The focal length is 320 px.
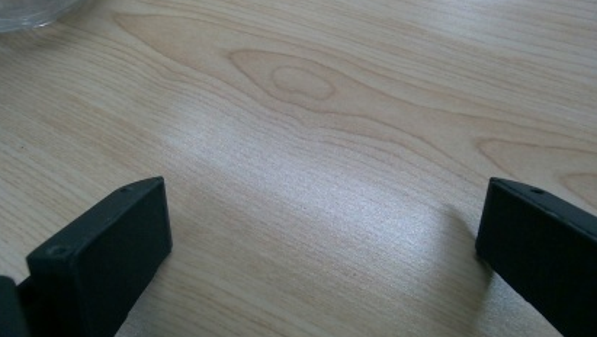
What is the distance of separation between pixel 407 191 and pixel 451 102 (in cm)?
4.1

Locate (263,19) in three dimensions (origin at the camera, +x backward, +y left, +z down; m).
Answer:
(-0.134, 0.015, -0.063)

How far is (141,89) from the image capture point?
11.9 centimetres

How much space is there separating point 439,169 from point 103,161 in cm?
11.4

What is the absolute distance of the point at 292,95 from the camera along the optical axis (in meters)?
0.118

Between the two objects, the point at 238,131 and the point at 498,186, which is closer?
the point at 498,186

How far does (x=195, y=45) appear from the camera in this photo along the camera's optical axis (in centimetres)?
12.8

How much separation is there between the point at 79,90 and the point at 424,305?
141 mm

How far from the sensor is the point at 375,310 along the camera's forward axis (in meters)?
0.088

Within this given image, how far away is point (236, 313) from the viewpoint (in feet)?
0.288

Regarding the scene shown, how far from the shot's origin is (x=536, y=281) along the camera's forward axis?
2.69 inches

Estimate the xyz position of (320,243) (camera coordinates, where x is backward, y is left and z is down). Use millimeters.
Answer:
(-96, -7, 23)

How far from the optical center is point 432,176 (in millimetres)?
105

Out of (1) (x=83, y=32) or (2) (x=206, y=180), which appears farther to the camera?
(1) (x=83, y=32)

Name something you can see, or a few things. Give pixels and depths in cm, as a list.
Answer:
- jar [22,12]: 12.1 cm

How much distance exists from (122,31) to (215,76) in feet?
0.159

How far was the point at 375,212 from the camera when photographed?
0.100 meters

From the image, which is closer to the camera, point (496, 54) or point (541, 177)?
point (541, 177)
